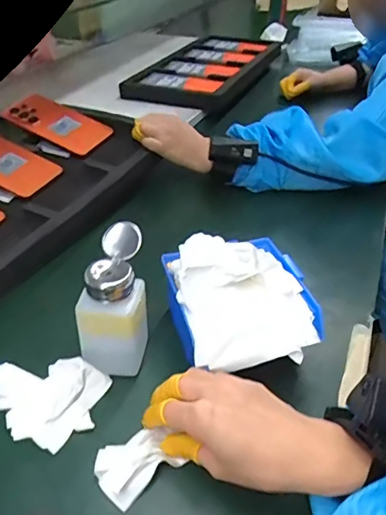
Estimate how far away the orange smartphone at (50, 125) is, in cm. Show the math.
Edge pixels: (15, 103), (100, 144)
Physical span across the view ≈ 14.4 cm
Apparent span = sqrt((100 - 15)^2 + (144 - 103)^2) = 94 px
Focal length ≈ 470 px
Distance from the camera = focal length * physical span / apparent span = 470 * 14.4 / 94 = 72.0 cm
